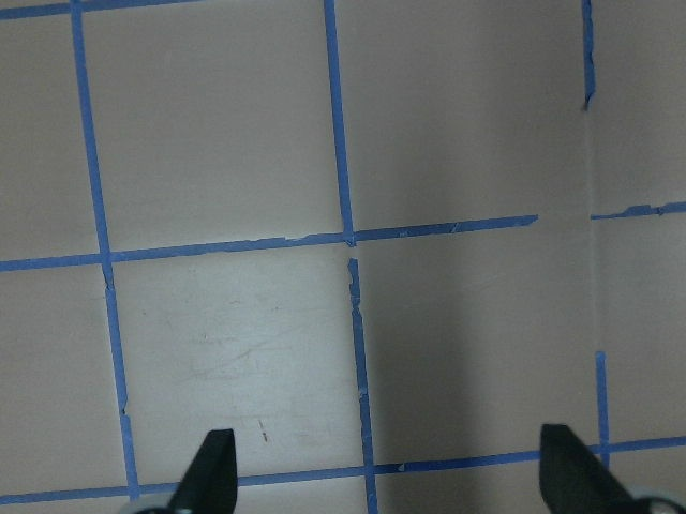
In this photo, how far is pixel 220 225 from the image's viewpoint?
489mm

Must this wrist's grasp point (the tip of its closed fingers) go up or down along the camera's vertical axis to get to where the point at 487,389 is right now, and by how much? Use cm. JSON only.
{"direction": "down", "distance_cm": 7.5}

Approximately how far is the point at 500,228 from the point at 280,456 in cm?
32.0

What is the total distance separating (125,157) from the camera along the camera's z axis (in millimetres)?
484

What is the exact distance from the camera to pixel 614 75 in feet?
1.576

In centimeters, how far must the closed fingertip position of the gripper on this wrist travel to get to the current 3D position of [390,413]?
36.0

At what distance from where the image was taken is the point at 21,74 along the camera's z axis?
47.6cm

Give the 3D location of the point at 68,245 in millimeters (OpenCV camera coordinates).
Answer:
(-274, -13, 490)

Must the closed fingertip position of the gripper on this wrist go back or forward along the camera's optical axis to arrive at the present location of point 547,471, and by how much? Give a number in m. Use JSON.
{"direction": "back", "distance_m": 0.020}

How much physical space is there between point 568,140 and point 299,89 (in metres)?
0.266

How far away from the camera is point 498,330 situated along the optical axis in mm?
499

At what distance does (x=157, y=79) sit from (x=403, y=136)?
244 millimetres

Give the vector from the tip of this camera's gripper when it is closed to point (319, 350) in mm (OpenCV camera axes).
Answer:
(-39, 35, 339)

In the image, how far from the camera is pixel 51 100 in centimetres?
47.9

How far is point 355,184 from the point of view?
0.487m

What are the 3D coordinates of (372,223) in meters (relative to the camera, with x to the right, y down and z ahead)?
(0.026, -0.035, 0.490)

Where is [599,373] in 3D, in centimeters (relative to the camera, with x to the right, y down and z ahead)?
(25.6, 11.6, 50.2)

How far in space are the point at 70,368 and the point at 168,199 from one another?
0.651 feet

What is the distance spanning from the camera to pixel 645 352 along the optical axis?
0.501 m

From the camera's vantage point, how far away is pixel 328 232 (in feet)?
1.609

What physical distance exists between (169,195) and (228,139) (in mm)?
80

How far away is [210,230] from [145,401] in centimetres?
18.6
